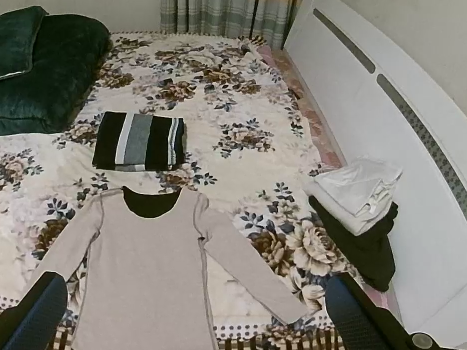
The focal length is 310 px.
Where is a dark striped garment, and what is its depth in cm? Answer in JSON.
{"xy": [130, 142], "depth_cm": 35.0}
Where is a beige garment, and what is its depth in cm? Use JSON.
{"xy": [144, 305], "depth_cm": 23.6}
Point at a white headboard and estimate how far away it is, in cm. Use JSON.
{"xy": [378, 113], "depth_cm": 31.5}
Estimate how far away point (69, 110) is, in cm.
39.8
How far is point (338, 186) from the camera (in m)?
0.296
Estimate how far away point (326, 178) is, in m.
0.312
